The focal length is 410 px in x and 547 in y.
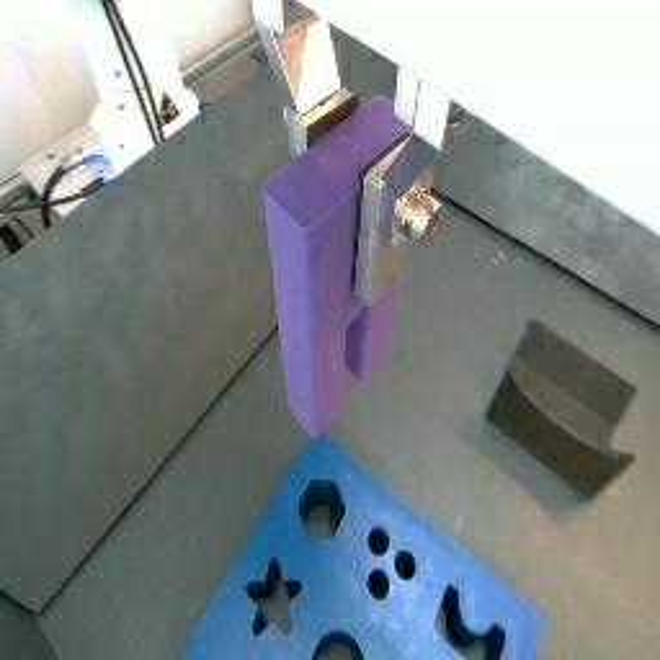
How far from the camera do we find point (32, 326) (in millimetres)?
359

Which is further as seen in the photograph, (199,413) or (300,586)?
(199,413)

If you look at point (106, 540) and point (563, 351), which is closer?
point (106, 540)

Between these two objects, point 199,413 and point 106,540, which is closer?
point 106,540

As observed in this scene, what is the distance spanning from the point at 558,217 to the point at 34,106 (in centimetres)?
91.7

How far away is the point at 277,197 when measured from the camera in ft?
0.40

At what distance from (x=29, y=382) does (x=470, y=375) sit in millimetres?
460

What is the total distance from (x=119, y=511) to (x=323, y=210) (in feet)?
1.28

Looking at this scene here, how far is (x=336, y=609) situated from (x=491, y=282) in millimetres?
389

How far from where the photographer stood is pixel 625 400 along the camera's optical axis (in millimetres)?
438

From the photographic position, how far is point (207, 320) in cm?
46.2

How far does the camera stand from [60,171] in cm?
60.2

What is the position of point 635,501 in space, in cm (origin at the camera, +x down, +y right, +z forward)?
(13.1, 32.4, 41.3)

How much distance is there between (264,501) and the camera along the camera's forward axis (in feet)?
1.38

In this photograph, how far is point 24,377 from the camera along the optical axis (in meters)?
0.36

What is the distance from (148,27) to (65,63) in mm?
401

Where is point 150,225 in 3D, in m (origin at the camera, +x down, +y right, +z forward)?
(-0.085, -0.181, 0.424)

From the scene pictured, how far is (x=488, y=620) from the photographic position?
0.32 m

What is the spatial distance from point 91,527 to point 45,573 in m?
0.04

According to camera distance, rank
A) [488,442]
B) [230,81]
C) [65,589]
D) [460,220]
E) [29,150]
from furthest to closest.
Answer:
1. [230,81]
2. [29,150]
3. [460,220]
4. [488,442]
5. [65,589]

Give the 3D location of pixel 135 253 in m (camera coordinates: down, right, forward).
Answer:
(-0.061, -0.193, 0.415)

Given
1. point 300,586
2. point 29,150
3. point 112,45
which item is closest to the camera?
point 300,586

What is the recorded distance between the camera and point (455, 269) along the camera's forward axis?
56.9 centimetres
